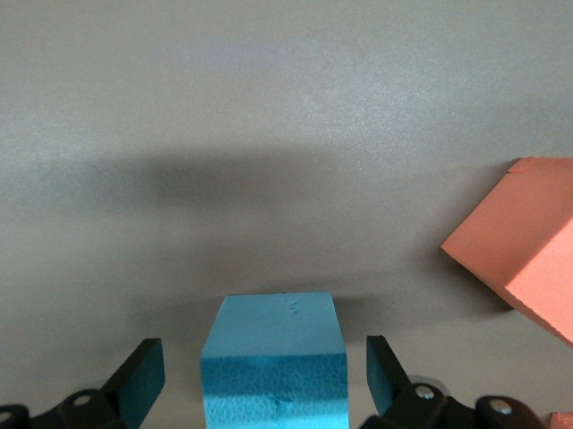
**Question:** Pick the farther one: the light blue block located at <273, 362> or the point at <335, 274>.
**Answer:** point at <335, 274>

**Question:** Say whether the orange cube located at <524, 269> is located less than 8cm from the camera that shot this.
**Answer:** No

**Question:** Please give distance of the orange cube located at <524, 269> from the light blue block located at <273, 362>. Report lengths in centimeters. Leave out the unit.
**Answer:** 10.0

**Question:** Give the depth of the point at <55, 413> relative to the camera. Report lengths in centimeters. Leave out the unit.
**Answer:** 10.0

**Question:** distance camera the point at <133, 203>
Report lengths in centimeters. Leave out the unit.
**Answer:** 18.4

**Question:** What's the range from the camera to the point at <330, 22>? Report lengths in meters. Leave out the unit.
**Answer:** 0.165

